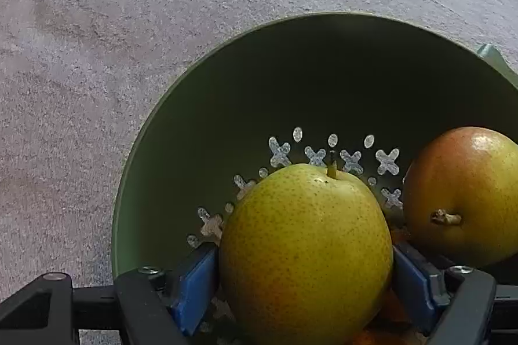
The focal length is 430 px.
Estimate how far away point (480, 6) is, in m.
0.371
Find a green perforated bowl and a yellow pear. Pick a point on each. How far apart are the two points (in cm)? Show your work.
Green perforated bowl: at (307, 84), depth ≈ 20.1 cm
Yellow pear: at (305, 246), depth ≈ 12.0 cm
Difference in the image plane ≈ 5.8 cm
Depth difference = 20.1 - 12.0 = 8.1 cm
Straight-line distance = √(difference in the image plane² + depth difference²) = √(5.8² + 8.1²) = 10.0 cm
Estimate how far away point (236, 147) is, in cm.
19.4
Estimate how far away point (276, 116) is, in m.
0.202
